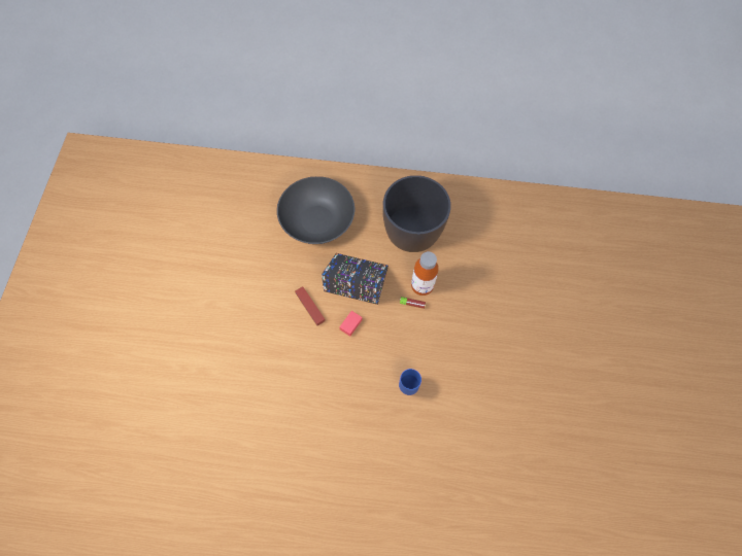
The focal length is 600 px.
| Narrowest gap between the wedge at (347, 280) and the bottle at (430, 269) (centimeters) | 5.4 |
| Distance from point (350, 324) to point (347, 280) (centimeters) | 9.2 |
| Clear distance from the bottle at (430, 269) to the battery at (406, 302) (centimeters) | 1.4 |
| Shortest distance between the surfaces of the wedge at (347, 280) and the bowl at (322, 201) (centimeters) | 3.0 |
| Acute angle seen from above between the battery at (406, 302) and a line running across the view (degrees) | 12 |
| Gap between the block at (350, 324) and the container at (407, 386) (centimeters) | 12.8 |
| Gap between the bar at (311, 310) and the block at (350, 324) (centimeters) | 3.3 |
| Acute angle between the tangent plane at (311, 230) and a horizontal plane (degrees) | 2 |
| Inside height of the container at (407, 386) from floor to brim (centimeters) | 4.0 |
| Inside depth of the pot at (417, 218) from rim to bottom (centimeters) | 9.6 |
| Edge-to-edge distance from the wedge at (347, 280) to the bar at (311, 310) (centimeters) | 3.1 |
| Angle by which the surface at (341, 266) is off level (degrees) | 43 |
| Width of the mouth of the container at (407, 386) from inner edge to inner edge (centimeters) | 3.7 |
